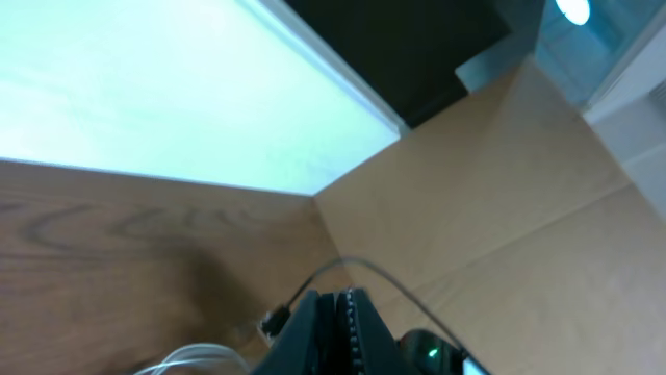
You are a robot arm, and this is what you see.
range to point (x=263, y=213): 86.2 centimetres
point (x=302, y=250) or point (x=49, y=47) farther away: point (x=302, y=250)
distance to point (x=632, y=315) minus distance to point (x=80, y=183): 29.4 centimetres
distance camera to point (x=549, y=277): 85.9 centimetres
point (x=43, y=158) depth value: 45.8 centimetres
direct distance point (x=302, y=250)–point (x=549, y=277): 64.6 centimetres
